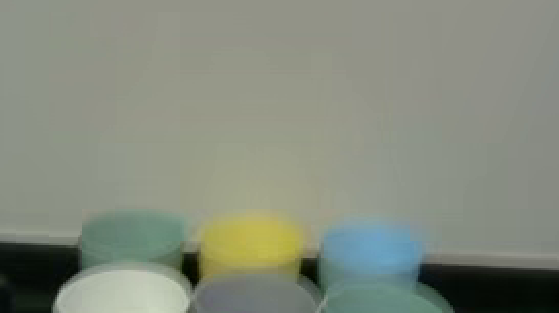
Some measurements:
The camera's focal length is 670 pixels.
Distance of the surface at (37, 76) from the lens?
Roughly 19.5 inches
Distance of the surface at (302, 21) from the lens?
Roughly 19.3 inches
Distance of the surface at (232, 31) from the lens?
Roughly 19.3 inches
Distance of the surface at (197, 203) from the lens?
Roughly 20.5 inches
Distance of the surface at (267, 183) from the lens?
Roughly 20.3 inches
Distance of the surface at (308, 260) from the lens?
Roughly 21.0 inches
